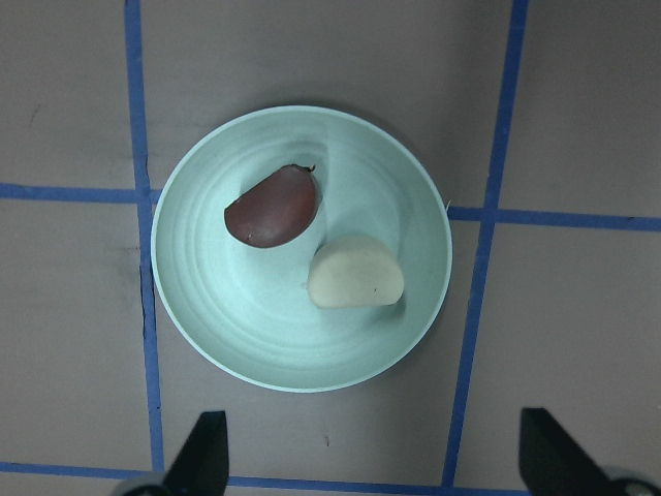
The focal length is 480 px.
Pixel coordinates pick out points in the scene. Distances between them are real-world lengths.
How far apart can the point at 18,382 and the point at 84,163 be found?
189mm

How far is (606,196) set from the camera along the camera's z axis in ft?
1.083

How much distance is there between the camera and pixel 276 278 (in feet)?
1.132

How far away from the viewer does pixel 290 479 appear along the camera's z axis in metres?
0.400

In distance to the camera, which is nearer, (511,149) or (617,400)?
(511,149)

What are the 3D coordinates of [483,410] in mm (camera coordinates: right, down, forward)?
(118, 130, 380)

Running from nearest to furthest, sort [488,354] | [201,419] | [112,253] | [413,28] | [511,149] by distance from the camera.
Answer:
[201,419], [413,28], [511,149], [112,253], [488,354]

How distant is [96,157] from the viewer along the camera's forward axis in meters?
0.323

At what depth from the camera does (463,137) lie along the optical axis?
319 mm

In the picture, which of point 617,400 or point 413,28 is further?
point 617,400

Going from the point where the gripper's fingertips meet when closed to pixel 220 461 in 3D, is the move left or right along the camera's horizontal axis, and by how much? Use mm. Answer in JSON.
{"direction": "left", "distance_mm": 45}

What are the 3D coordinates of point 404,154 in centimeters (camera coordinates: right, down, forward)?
(4.3, -5.7, 29.6)

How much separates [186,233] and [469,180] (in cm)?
19.7

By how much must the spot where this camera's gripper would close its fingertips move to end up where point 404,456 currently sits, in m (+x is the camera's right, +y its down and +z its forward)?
(0.045, 0.113, 0.232)

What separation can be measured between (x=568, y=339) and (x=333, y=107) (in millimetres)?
245

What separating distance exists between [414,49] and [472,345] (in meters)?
0.216

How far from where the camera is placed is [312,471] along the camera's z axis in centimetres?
39.8

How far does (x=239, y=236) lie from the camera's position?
29.7cm

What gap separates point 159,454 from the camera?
0.393 meters

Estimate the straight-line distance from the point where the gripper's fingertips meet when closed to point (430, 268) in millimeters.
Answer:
182

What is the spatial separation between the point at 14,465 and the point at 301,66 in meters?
0.398

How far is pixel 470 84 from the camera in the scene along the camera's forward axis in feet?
1.014

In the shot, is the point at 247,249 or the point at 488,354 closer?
the point at 247,249

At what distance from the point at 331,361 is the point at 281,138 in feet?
0.538

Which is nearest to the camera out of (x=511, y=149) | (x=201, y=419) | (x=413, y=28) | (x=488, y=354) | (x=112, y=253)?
(x=201, y=419)

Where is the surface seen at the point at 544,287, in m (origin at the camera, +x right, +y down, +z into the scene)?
(0.153, 0.030, 0.349)

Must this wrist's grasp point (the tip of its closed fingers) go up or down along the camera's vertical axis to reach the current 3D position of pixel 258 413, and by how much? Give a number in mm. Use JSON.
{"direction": "down", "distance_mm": 75}
